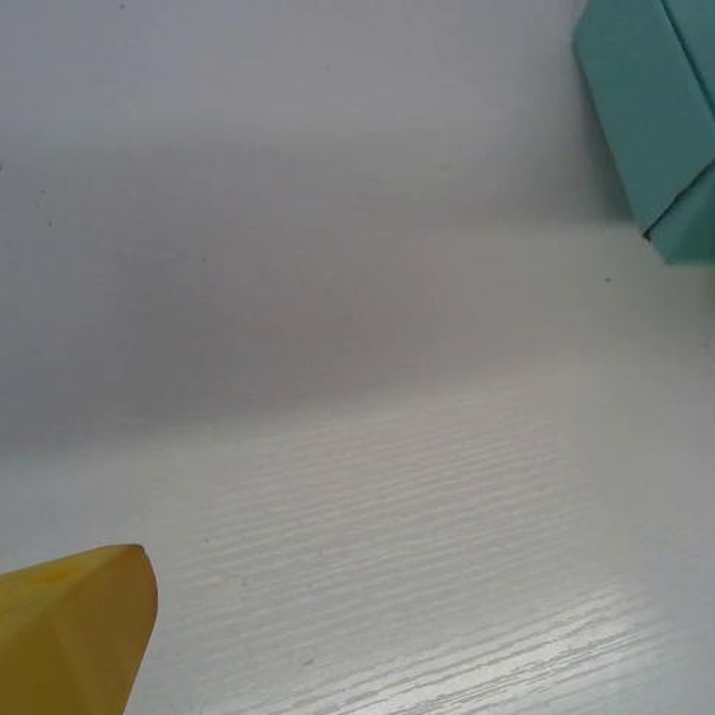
Prompt: If the end effector should aim straight at the box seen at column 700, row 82, what in-plane move is needed? (Unit: centimetres) Format: JSON Count right and down as positive.
Response: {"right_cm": 7.3, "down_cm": -6.9}

Prompt: How far forward along the approach axis does the box sit relative to the gripper's fingertips? (Unit: centimetres) Format: JSON
Response: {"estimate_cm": 11.6}

